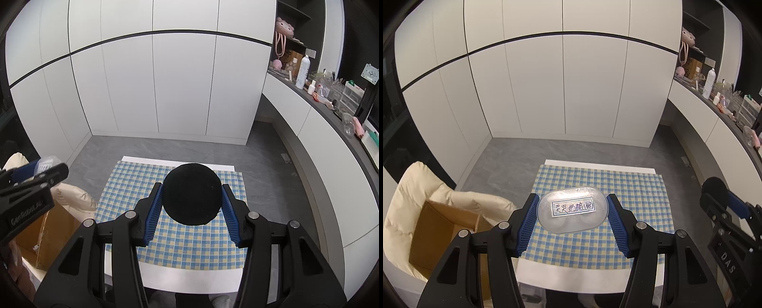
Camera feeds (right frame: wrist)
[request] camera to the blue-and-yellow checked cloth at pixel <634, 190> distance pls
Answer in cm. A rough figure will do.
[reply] It's roughly 57 centimetres from the lens.
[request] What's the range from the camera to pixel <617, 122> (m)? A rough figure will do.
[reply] 1.26 metres, roughly.
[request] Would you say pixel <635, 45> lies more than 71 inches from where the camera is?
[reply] no
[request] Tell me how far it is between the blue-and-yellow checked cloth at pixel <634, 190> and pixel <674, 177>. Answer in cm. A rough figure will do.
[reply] I'd say 92 centimetres.
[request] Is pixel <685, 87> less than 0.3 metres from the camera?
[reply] no
